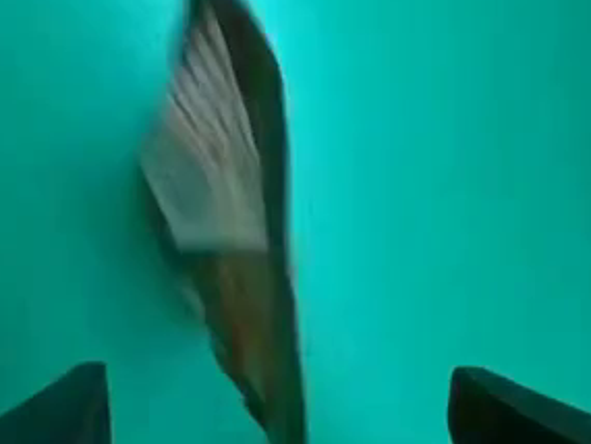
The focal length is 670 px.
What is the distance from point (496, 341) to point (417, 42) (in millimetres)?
106

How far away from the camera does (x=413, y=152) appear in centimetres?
23.1

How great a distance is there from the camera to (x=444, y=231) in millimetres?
236

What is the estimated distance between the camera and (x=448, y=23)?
0.232 meters

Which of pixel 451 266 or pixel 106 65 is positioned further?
pixel 451 266

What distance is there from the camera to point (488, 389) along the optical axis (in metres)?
0.095

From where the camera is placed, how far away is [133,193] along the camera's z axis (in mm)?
206

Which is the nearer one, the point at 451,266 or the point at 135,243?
the point at 135,243

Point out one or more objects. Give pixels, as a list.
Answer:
- brown packet (227, 212)

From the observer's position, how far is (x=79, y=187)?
0.201m

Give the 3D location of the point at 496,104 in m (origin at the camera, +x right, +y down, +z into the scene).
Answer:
(0.067, -0.039, 0.238)

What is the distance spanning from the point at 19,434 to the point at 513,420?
6.1 centimetres

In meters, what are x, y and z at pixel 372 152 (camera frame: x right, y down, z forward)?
(0.024, -0.022, 0.227)

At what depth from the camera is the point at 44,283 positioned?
0.200 meters

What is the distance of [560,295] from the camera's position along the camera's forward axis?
25.0cm

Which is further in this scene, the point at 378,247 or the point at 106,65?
the point at 378,247

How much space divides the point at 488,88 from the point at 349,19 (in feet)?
0.175

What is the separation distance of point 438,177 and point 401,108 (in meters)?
0.026
